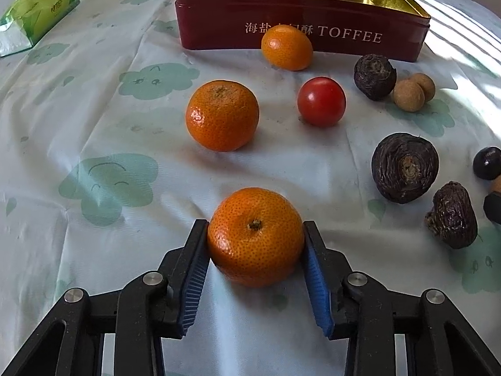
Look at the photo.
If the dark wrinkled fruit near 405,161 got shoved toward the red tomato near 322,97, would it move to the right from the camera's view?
no
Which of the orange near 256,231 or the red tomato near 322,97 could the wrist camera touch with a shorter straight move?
the orange
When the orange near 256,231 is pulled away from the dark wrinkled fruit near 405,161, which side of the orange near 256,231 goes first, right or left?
left
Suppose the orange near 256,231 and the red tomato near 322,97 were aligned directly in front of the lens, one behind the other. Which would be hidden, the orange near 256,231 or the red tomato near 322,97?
the red tomato
